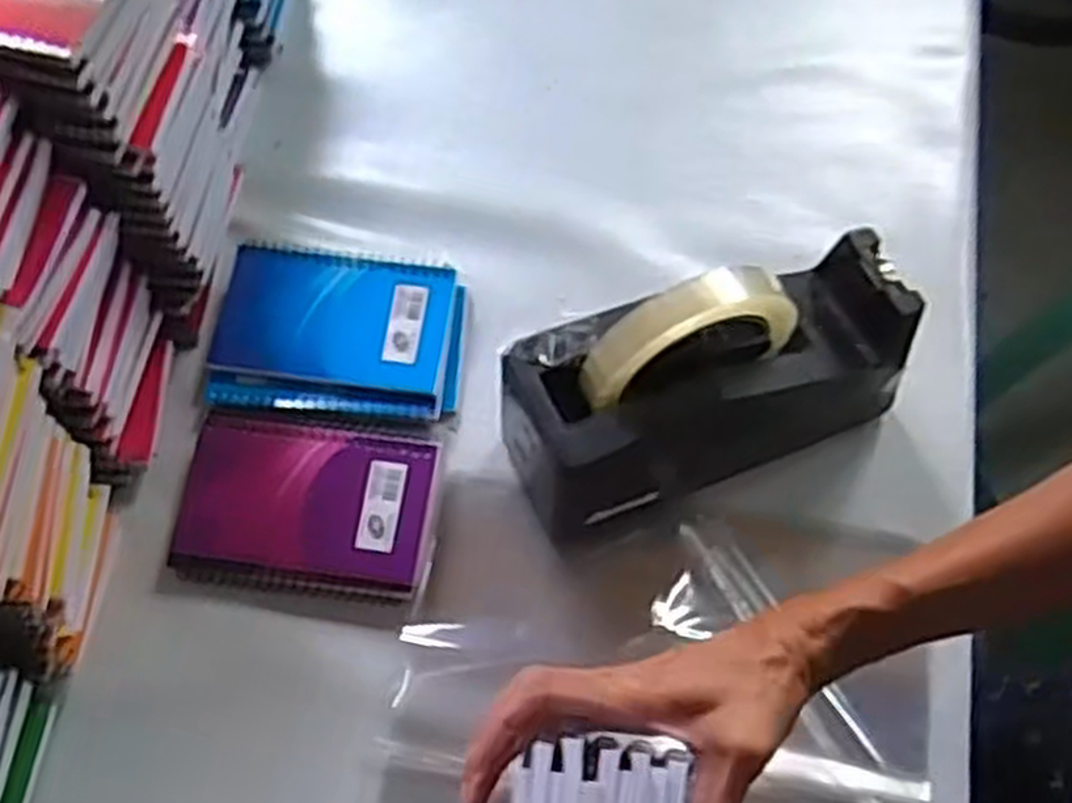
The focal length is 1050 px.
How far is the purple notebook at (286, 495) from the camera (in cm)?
55.9
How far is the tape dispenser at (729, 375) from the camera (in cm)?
52.5
